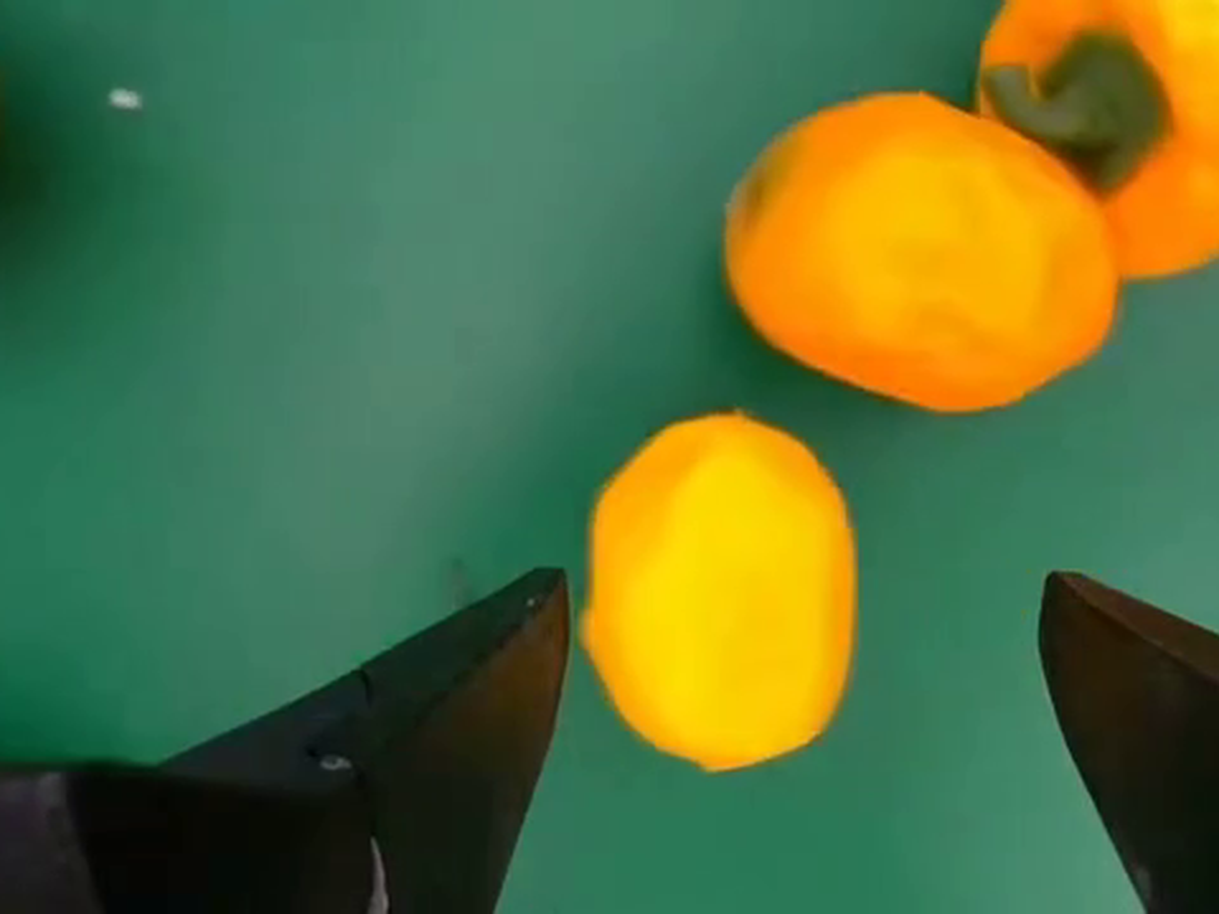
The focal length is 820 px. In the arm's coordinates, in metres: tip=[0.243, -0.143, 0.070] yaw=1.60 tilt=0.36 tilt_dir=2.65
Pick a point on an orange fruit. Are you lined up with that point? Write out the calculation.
Orange fruit: pixel (722, 536)
Where the gripper would land: (729, 569)
Gap right in the picture: about -0.001 m
Gap up in the picture: about 0.005 m
Picture right, in the arm's axes = (cos(yaw), sin(yaw)) = (cos(1.60), sin(1.60)) = (-0.029, 1.000)
Picture up, in the arm's axes = (-sin(yaw), cos(yaw)) = (-1.000, -0.029)
Move = gap right * picture right + gap up * picture up = -0.001 * (-0.029, 1.000) + 0.005 * (-1.000, -0.029) = (-0.005, -0.001) m
Goal = tip + move = (0.243, -0.143) + (-0.005, -0.001) = (0.238, -0.144) m
Distance to move = sqrt((-0.005)^2 + (-0.001)^2) = 0.005 m
Lined up (within 0.02 m)? 0.005 < 0.02, so yes
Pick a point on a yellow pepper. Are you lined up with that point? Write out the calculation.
Yellow pepper: pixel (1217, 105)
Where the gripper would land: (729, 569)
Gap right in the picture: about 0.083 m
Gap up in the picture: about 0.080 m
Picture right, in the arm's axes = (cos(yaw), sin(yaw)) = (cos(1.60), sin(1.60)) = (-0.029, 1.000)
Picture up, in the arm's axes = (-sin(yaw), cos(yaw)) = (-1.000, -0.029)
Move = gap right * picture right + gap up * picture up = 0.083 * (-0.029, 1.000) + 0.080 * (-1.000, -0.029) = (-0.082, 0.081) m
Goal = tip + move = (0.243, -0.143) + (-0.082, 0.081) = (0.161, -0.062) m
Distance to move = sqrt((-0.082)^2 + 0.081^2) = 0.115 m
Lined up (within 0.02 m)? 0.115 >= 0.02, so no
